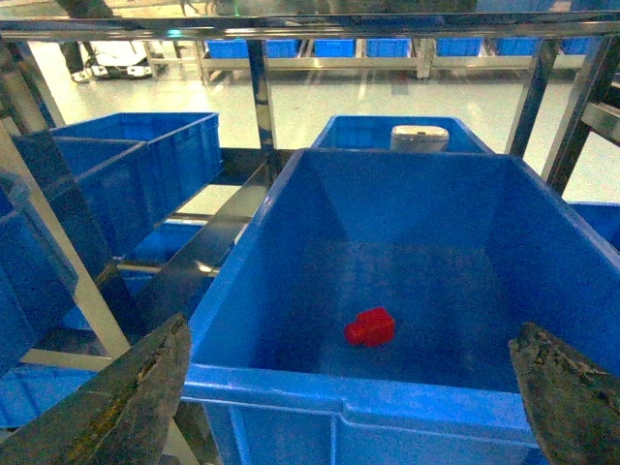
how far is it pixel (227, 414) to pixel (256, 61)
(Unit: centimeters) 88.7
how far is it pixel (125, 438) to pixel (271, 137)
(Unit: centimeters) 104.4
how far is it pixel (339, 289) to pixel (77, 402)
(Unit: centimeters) 53.6
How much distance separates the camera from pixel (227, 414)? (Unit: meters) 0.252
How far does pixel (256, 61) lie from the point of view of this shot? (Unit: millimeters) 942
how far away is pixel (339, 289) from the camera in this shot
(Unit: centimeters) 59.6
